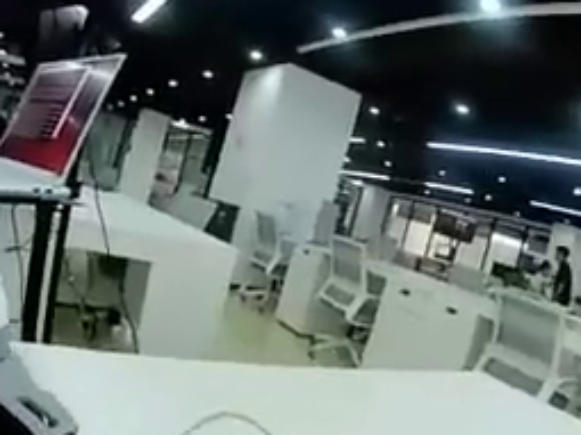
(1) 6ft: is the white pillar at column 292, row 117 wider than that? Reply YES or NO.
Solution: NO
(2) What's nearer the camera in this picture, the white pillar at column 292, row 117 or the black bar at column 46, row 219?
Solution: black bar
